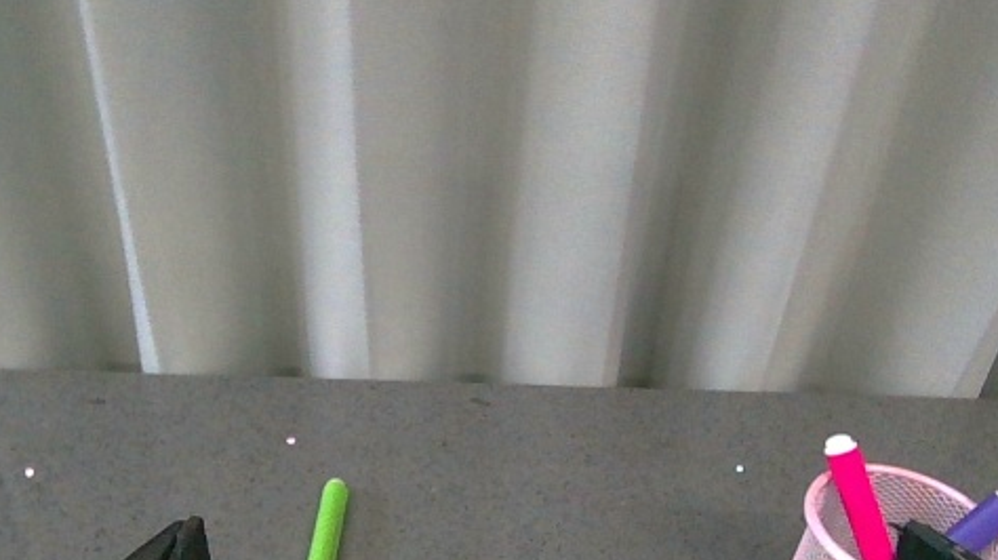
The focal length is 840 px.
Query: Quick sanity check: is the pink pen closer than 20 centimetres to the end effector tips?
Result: no
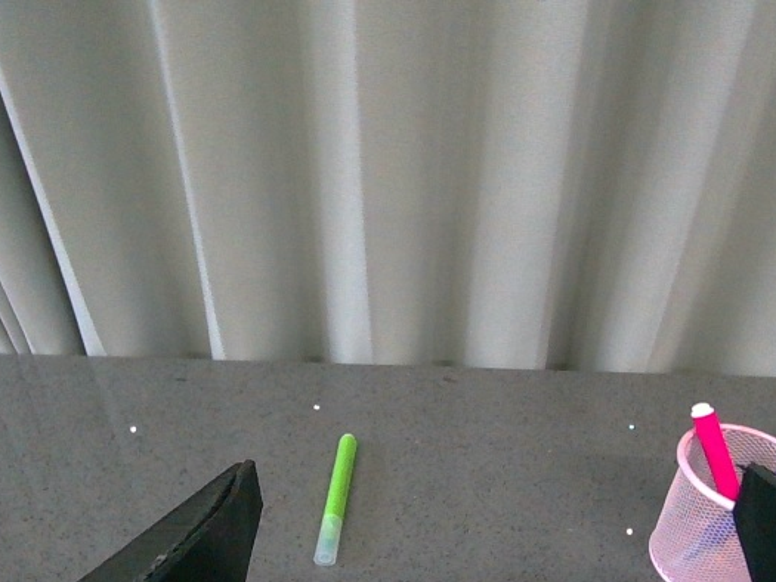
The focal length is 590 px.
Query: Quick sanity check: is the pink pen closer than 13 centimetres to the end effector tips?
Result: no
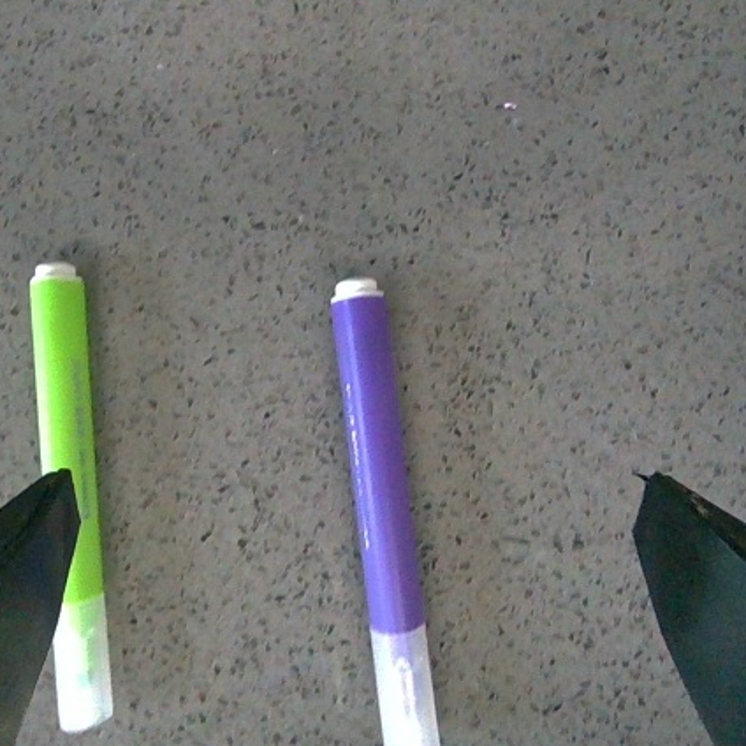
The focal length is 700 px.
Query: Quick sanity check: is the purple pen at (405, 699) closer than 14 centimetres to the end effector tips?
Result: yes
